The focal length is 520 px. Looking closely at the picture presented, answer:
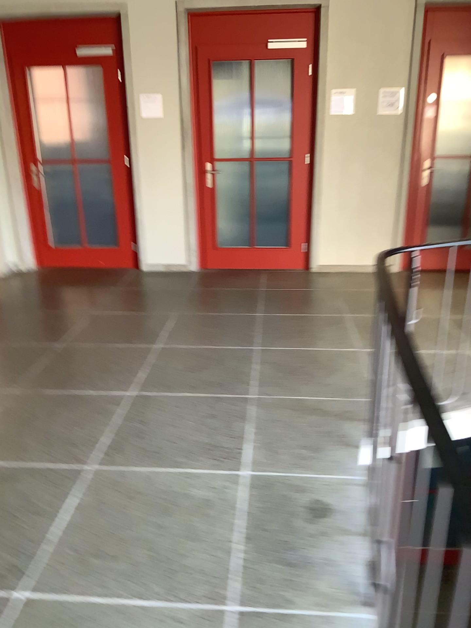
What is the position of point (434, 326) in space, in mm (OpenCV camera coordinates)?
(1454, 104, 3852)

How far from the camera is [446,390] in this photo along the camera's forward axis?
9.53 ft

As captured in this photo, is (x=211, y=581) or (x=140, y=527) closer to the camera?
(x=211, y=581)

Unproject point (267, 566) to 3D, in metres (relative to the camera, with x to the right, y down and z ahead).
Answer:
(0.11, 0.87, 1.79)

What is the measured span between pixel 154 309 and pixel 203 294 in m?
0.54

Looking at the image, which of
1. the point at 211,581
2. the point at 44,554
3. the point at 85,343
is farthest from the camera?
the point at 85,343

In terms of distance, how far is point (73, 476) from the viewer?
7.45 feet

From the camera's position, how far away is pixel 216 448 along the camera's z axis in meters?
2.44

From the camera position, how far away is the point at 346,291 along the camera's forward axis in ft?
15.3

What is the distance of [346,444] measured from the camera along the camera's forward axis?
246 cm

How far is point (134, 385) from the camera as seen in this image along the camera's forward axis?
3062 millimetres

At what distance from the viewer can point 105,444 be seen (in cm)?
249

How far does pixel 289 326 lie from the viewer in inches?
153

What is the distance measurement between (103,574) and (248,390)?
4.57 ft

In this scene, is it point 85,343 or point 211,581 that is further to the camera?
point 85,343

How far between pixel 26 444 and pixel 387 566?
1774mm

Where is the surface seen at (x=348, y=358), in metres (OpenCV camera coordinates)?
(0.71, 0.29, 3.34)

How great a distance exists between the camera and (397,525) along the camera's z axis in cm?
132

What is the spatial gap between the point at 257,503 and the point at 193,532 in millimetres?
286

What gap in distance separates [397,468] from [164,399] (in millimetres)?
1673

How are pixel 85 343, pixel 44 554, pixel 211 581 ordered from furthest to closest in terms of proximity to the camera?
pixel 85 343
pixel 44 554
pixel 211 581

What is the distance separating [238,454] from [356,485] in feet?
1.79
